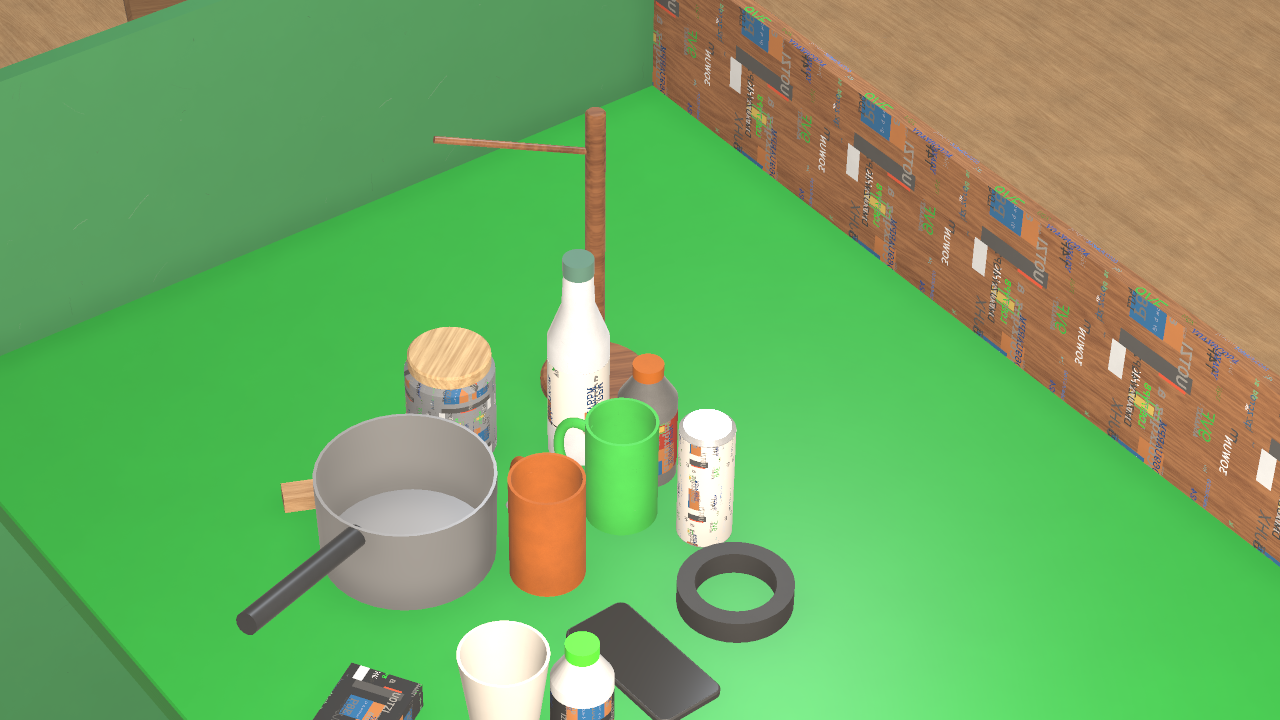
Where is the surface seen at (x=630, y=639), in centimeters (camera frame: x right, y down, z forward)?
(-0.9, 25.4, 274.0)

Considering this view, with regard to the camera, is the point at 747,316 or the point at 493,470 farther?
the point at 747,316

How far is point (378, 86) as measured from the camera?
3175 millimetres

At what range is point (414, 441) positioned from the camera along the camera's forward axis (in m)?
2.86

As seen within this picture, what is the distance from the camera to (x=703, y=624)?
2748 mm

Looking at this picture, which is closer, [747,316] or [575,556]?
[575,556]

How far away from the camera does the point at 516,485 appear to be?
2.77 metres

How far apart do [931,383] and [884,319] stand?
11.0 cm

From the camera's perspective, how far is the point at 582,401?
2882mm

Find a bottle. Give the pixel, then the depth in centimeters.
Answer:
(576, 353), 284.5 centimeters

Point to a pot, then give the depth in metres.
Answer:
(397,517), 2.868 metres

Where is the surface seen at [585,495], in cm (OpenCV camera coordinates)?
(-5.0, 12.4, 275.4)

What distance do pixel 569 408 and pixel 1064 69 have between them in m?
2.15

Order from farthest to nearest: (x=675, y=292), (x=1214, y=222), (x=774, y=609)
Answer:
1. (x=1214, y=222)
2. (x=675, y=292)
3. (x=774, y=609)

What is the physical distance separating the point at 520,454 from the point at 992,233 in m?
0.52

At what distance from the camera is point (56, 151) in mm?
2956

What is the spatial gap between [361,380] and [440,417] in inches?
8.33

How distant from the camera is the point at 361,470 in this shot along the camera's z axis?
2864 mm

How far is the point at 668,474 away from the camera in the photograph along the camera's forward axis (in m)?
2.91
